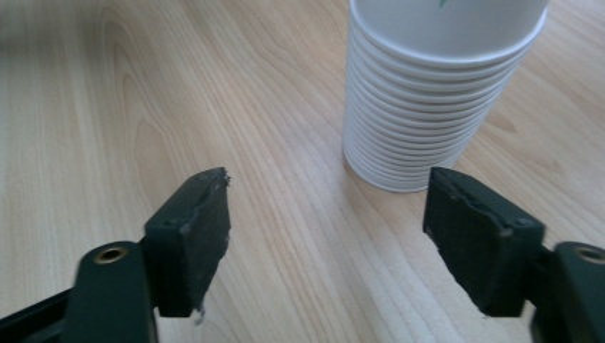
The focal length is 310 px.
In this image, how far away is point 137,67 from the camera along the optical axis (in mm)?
270

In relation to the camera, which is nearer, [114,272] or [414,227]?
[114,272]

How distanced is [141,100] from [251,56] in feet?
0.317

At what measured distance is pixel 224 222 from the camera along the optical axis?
94mm

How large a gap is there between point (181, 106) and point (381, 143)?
0.164m

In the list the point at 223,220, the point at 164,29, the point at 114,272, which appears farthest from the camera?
the point at 164,29

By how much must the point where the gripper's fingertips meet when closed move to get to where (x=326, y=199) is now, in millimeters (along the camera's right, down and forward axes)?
(6, 11, 80)

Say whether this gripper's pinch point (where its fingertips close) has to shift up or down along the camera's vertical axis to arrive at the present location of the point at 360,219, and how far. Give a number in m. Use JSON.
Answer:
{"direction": "down", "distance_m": 0.022}

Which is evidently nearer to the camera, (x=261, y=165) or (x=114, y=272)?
(x=114, y=272)

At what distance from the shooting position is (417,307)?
15.7 cm

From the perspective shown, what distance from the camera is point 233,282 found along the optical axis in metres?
0.172

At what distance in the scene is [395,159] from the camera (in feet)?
0.528

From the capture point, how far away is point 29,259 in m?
0.191

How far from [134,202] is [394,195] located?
6.59 inches

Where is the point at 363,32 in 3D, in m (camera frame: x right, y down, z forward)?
(0.023, -0.052, 0.117)

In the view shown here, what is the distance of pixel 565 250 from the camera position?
0.063m

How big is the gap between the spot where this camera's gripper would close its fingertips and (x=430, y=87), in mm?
54

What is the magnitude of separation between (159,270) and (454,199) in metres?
0.075

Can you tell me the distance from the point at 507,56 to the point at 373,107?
52 millimetres

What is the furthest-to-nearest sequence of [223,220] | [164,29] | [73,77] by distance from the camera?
[164,29] → [73,77] → [223,220]

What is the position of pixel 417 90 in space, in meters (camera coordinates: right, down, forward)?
(0.044, -0.031, 0.118)

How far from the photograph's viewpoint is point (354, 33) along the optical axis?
124 mm

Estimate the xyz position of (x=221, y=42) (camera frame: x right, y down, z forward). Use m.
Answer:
(-0.072, -0.115, 0.277)

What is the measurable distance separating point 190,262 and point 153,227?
1.1cm

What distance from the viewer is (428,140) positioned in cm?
14.3

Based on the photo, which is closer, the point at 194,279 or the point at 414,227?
the point at 194,279

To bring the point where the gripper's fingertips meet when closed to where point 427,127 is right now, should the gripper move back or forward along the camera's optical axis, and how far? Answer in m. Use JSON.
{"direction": "forward", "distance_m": 0.023}
